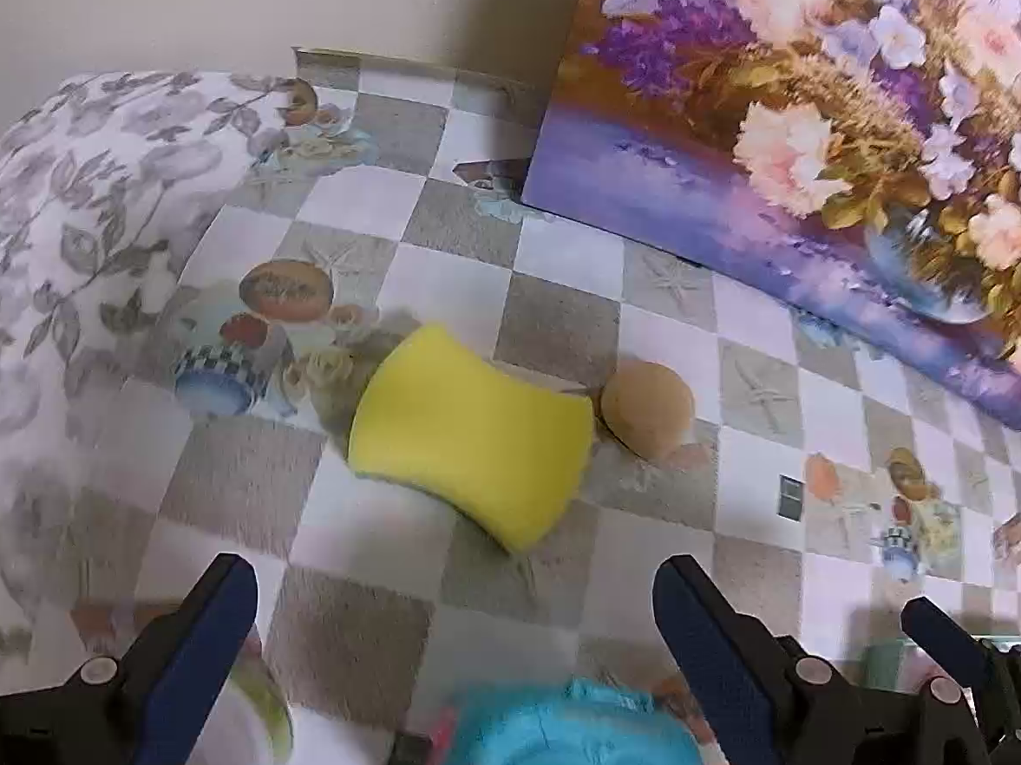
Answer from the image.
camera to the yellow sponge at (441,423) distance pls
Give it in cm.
22.1 centimeters
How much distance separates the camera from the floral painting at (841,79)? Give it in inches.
7.8 inches
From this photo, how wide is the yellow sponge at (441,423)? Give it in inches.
2.4 inches
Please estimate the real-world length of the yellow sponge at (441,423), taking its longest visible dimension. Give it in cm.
9.9 centimeters
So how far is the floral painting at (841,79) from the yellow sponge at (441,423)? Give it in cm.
30.3 centimeters
